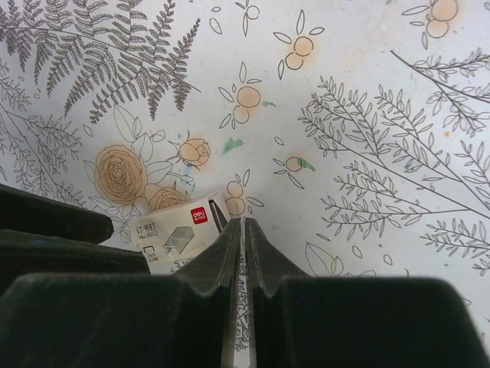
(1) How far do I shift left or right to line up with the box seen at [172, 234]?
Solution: left 39 millimetres
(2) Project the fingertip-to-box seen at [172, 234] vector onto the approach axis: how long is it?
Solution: 7 millimetres
